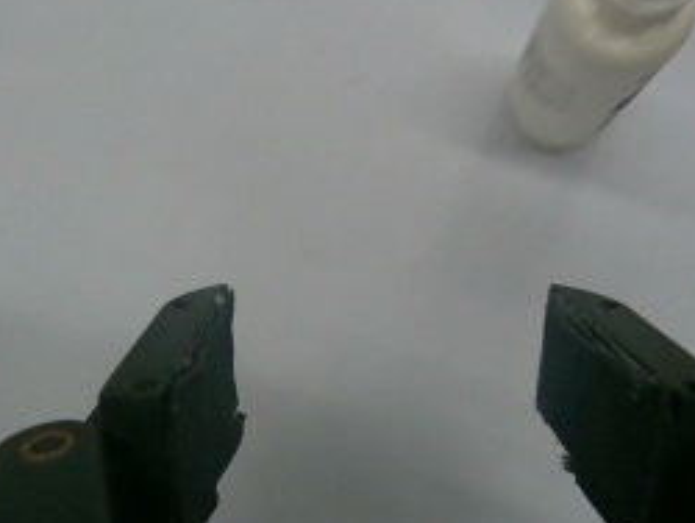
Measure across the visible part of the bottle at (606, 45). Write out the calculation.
True span ≈ 2.7 cm
Opposite edges: (544, 14), (658, 72)
Span in pixels = sqrt((658 - 544)^2 + (72 - 14)^2) = 128 px
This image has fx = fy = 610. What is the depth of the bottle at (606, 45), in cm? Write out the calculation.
Depth = focal length * true span / span in pixels = 610 * 2.7 / 128 = 12.9 cm
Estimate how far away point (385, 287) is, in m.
0.174
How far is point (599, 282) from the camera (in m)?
0.171
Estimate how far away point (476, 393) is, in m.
0.169
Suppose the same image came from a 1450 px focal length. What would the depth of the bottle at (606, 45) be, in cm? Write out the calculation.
Depth = focal length * true span / span in pixels = 1450 * 2.7 / 128 = 30.6 cm
